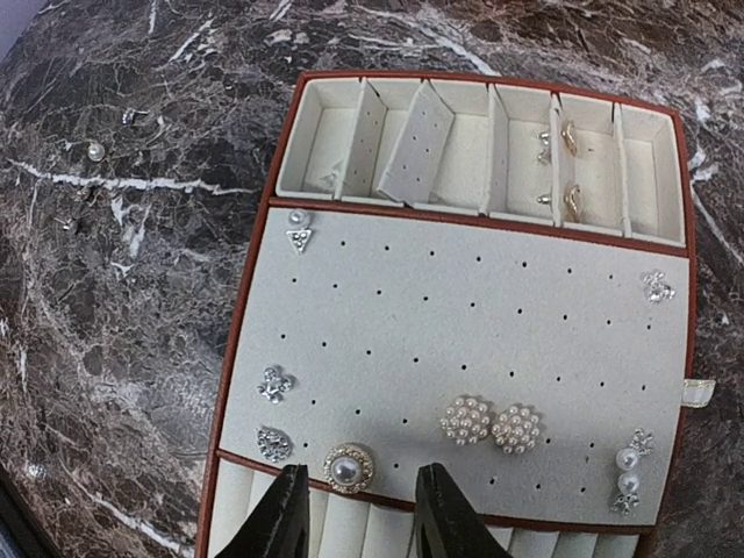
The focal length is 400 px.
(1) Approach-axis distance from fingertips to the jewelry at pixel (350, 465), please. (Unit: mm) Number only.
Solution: 15
